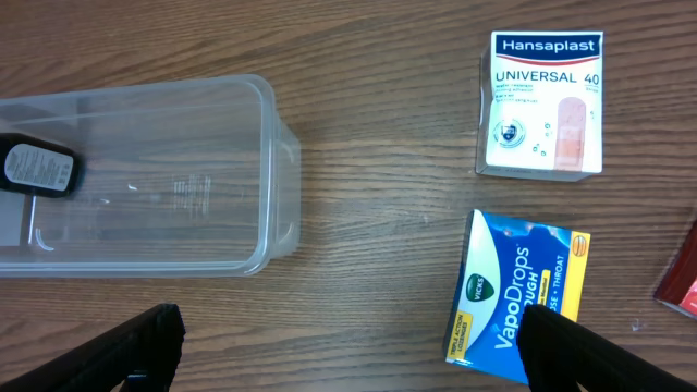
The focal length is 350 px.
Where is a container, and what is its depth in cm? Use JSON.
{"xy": [180, 210], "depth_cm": 34.1}
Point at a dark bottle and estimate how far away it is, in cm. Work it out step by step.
Pixel: (39, 162)
Endpoints: (32, 194), (41, 141)
Size in the image = sqrt((41 - 32)^2 + (194 - 141)^2) = 54 px
True size: about 4.9 cm
Depth = focal length * true size / size in the image = 350 * 4.9 / 54 = 31.8 cm
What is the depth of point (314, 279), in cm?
30.7
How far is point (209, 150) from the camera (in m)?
0.344
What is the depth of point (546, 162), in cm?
25.1
